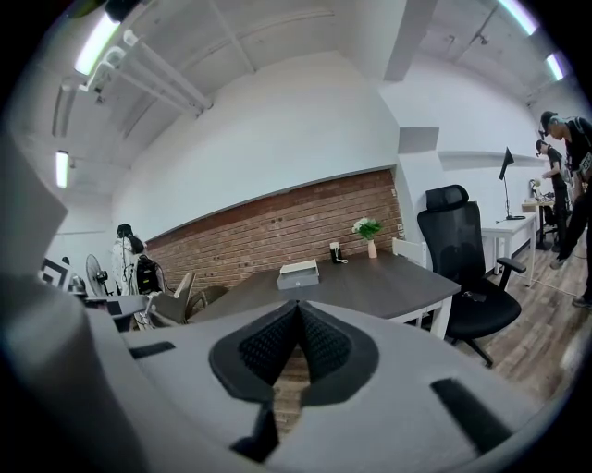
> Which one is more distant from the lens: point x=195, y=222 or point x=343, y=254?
point x=195, y=222
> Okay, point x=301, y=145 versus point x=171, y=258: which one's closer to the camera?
point x=301, y=145
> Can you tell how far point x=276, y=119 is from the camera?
106 centimeters
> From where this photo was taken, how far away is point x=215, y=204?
121 centimeters
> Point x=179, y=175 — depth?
130 centimeters
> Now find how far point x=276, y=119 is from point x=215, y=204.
97 centimeters
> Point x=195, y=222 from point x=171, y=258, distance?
77 centimeters
